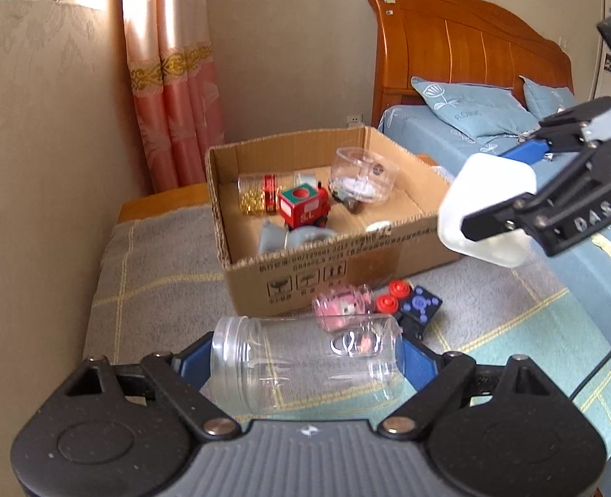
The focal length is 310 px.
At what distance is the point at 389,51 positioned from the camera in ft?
3.446

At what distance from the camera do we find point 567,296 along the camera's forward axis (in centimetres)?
27.7

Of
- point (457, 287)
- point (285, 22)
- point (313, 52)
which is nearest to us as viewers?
point (457, 287)

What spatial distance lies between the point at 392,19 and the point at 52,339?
4.763 ft

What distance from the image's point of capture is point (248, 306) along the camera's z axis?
0.246 metres

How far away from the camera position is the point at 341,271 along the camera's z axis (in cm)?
25.8

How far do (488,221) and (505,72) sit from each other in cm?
174.0

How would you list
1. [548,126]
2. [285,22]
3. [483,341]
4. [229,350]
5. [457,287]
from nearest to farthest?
[229,350]
[548,126]
[483,341]
[457,287]
[285,22]

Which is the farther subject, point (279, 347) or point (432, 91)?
point (432, 91)

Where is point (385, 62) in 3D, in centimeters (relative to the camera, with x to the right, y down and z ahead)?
(33.0, -78.5, 107.7)

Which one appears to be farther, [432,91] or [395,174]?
[432,91]

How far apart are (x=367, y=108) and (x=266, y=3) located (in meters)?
0.708

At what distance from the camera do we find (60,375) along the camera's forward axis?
0.194 meters

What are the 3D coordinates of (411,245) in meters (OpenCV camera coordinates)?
(0.097, -0.004, 0.269)

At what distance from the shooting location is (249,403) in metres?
0.119

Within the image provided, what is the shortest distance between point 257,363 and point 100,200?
410 mm

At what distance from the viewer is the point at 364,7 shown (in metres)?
1.030

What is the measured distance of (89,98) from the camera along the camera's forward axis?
347 millimetres

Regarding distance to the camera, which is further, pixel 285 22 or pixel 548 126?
pixel 285 22

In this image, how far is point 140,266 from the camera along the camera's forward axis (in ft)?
1.040

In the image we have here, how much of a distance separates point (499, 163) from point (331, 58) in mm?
1262

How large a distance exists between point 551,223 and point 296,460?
0.133 metres

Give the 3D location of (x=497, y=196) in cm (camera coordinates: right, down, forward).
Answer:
(11.9, -3.4, 16.1)
